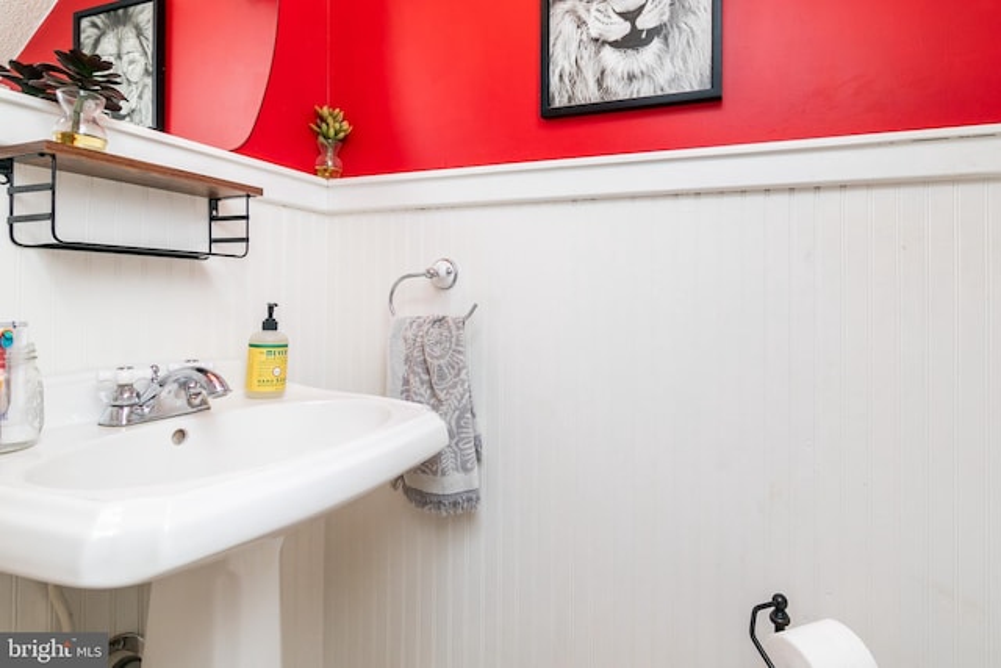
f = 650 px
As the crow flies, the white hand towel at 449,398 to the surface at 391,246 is 37.7 cm.
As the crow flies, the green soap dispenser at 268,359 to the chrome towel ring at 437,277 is 37.2 cm.
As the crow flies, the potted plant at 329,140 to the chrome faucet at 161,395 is 69.3 cm.
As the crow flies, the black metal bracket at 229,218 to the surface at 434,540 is 76.8 cm.
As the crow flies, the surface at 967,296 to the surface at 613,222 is 58.5 cm.
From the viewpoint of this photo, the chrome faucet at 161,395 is 101.4 cm away.
